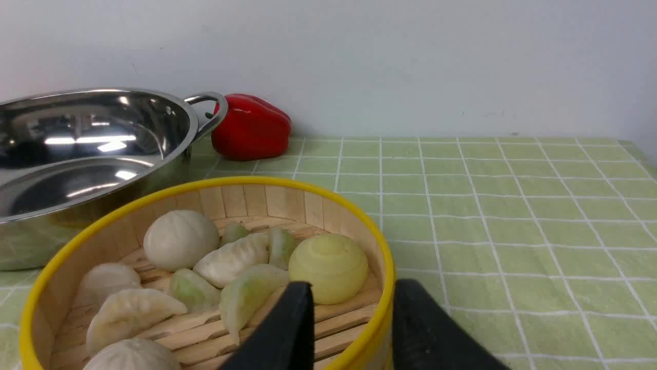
What is the distance between the camera and point <42, 252>? I need it in mm. Answer: 380
What is the distance between the camera and point <179, 84>? I need it in mm. Answer: 578
What is the distance between the camera and point <488, 58>? I need it in mm. Answer: 538
What is the distance between the camera and point <93, 27>? I need it in mm. Answer: 548
